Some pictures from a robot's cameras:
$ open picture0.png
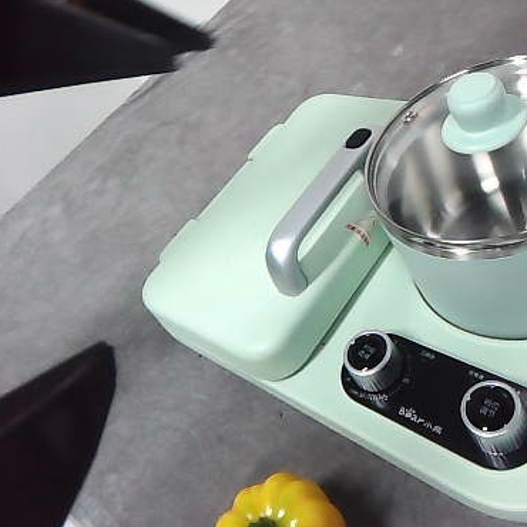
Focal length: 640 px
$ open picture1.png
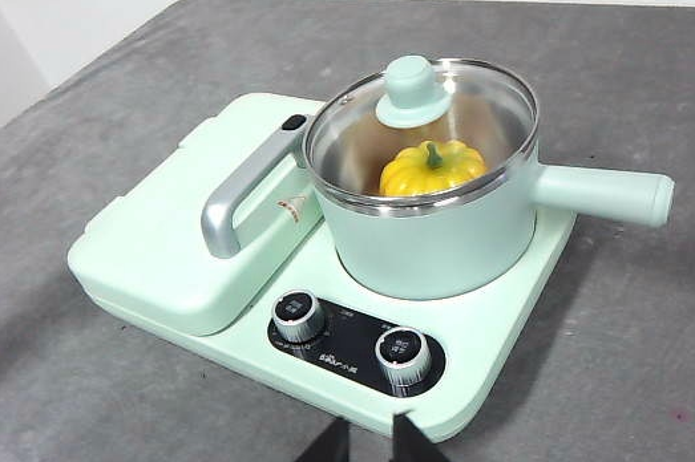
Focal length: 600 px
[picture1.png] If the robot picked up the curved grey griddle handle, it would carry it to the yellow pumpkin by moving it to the right in the frame.
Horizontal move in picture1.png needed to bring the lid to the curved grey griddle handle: left.
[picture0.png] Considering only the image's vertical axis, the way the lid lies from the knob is up.
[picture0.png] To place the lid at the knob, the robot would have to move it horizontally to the left in the image.
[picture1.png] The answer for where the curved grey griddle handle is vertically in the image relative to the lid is down.
